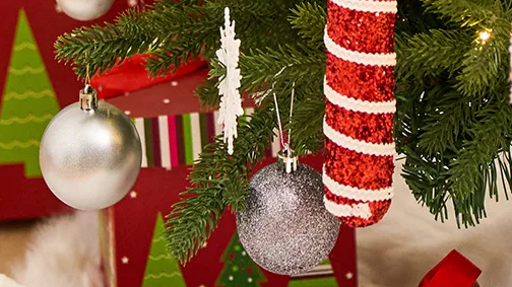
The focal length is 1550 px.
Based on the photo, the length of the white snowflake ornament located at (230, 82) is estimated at 7.8 centimetres.
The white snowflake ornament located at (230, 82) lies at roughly 82.6 centimetres from the camera.
